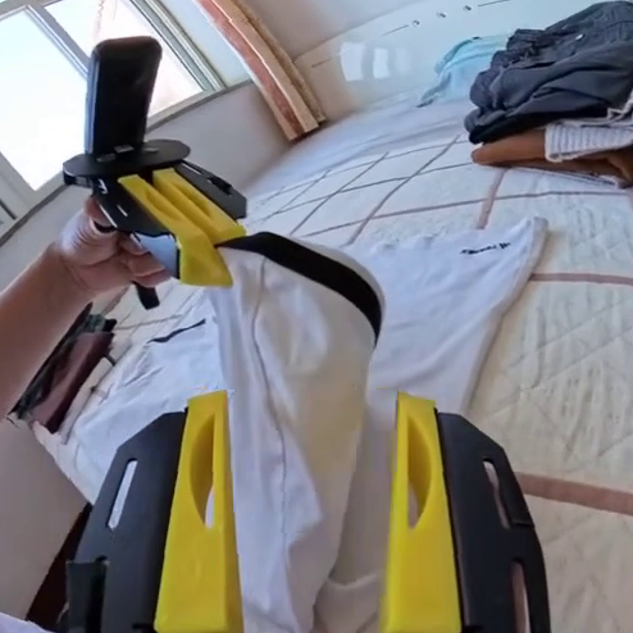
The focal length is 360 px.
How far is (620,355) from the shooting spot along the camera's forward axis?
0.197m

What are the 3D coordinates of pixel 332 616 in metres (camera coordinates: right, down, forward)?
(0.010, 0.161, 0.150)

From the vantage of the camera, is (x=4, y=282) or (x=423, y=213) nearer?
(x=423, y=213)

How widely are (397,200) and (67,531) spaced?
1.684 m

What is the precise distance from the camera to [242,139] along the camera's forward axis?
6.142 feet

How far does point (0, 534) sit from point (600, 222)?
6.353ft

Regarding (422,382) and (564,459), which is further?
(422,382)

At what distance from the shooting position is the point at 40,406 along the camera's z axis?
68.0cm

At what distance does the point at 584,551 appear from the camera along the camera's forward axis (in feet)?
0.396

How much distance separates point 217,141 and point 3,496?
1876 millimetres

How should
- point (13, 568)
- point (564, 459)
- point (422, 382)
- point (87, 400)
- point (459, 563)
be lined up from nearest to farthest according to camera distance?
1. point (459, 563)
2. point (564, 459)
3. point (422, 382)
4. point (87, 400)
5. point (13, 568)

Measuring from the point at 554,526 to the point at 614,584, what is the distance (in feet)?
0.148

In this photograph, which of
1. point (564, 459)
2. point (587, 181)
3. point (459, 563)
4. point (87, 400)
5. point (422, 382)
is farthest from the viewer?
point (87, 400)

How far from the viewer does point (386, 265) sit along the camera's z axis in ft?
1.421

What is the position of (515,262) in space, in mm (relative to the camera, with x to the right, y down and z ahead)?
(186, -62, 323)

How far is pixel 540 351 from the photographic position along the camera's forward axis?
0.232 metres

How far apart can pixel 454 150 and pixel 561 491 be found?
75.5 centimetres

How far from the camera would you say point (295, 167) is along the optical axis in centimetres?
144.4

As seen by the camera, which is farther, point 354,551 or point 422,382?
point 422,382

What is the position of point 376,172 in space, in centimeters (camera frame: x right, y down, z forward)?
(13.3, -33.7, 82.5)

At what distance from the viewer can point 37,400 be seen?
0.724 m

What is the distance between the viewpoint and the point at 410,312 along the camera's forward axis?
338mm

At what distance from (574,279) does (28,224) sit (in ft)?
5.455
